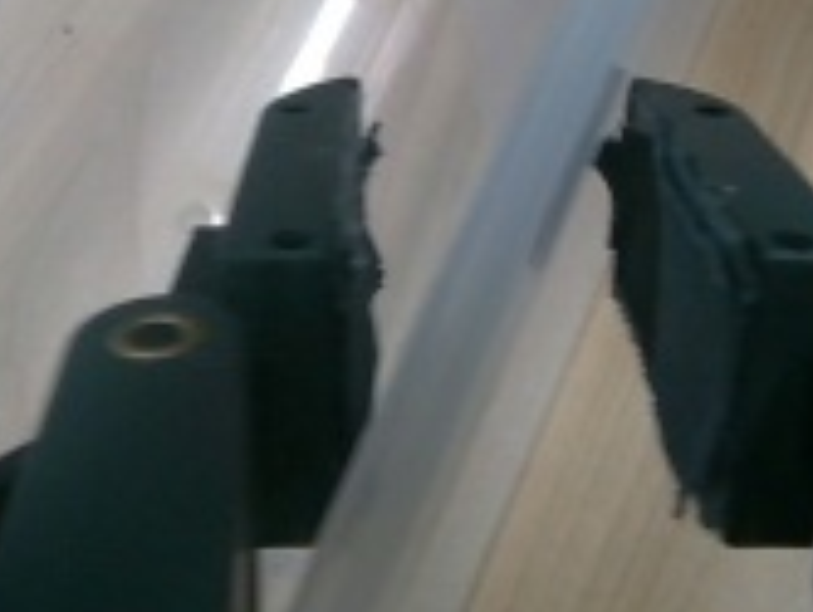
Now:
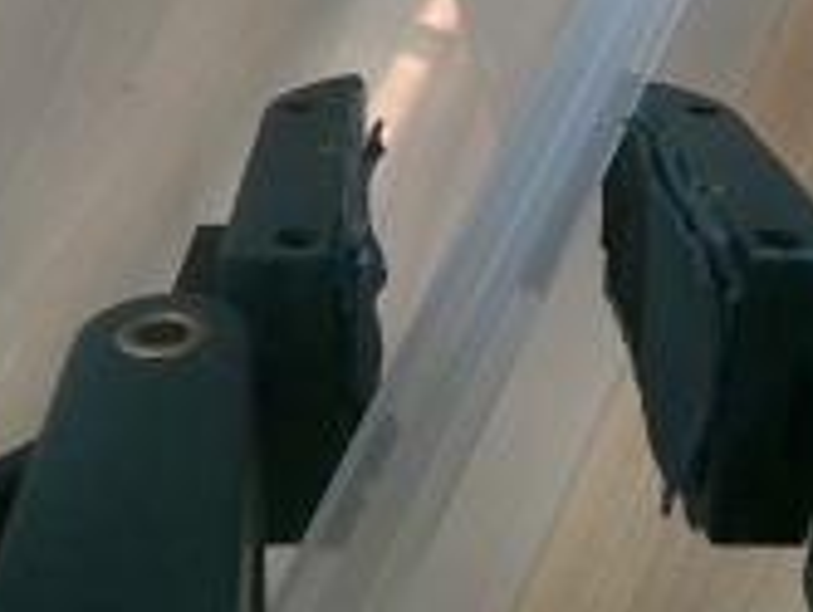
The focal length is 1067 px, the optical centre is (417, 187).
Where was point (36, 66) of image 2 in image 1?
out of view
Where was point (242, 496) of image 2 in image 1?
on the gripper
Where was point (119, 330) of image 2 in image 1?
on the gripper
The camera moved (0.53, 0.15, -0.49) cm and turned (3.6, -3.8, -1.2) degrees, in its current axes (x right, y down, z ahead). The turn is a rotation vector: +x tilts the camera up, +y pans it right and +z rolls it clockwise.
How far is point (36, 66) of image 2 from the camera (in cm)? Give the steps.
Match in image 1: out of view, so can't triangulate
Depth by eye: about 23.2 cm
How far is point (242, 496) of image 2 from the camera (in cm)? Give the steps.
Match in image 1: it moves with the camera, so can't triangulate
Depth by eye: about 6.0 cm
